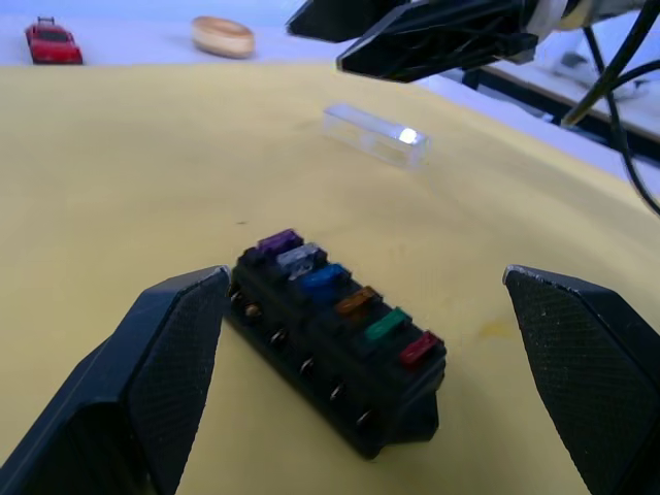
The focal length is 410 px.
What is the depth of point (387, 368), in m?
0.148
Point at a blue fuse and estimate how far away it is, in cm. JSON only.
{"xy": [296, 262], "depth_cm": 18.8}
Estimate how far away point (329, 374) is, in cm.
15.7
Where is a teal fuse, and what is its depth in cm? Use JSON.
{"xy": [395, 317], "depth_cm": 16.7}
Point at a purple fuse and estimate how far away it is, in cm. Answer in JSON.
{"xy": [285, 241], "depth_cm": 20.0}
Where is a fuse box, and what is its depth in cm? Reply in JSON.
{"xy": [354, 353], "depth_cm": 15.1}
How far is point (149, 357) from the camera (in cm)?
6.1
